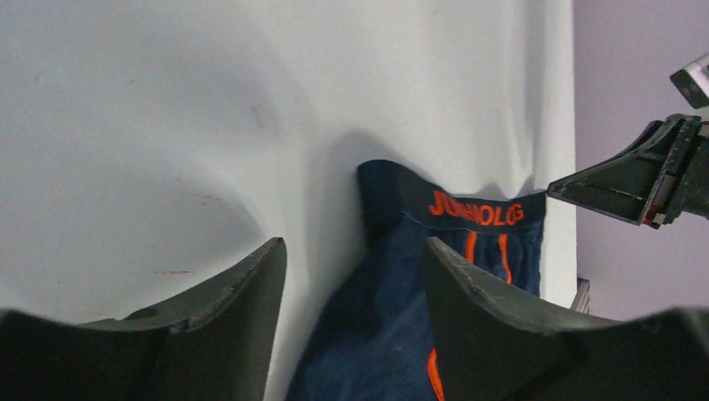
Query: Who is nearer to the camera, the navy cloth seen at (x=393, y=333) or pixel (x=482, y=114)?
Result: The navy cloth seen at (x=393, y=333).
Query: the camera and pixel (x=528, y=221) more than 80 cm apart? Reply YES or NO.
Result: NO.
